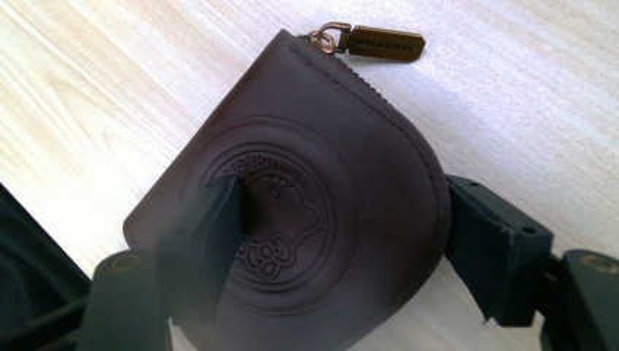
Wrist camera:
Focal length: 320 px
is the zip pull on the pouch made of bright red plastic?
no, it's a dark bronze-toned tag

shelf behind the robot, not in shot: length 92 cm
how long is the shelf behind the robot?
The shelf behind the robot is 92 cm long.

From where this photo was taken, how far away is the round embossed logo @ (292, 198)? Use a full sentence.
The image puts the round embossed logo @ (292, 198) at a depth of 9.8 cm.

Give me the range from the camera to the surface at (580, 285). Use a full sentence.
The estimated depth of the surface at (580, 285) from the camera is 5.6 cm.

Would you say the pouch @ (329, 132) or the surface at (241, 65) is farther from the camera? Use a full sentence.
Checking the pouch @ (329, 132) against the surface at (241, 65), the farther from the camera turns out to be the surface at (241, 65).

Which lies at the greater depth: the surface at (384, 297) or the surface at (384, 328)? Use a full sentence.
Of the surface at (384, 297) and the surface at (384, 328), the one farther from the camera is the surface at (384, 328).

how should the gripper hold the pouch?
gently, by its sides

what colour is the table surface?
light wood, pale beige

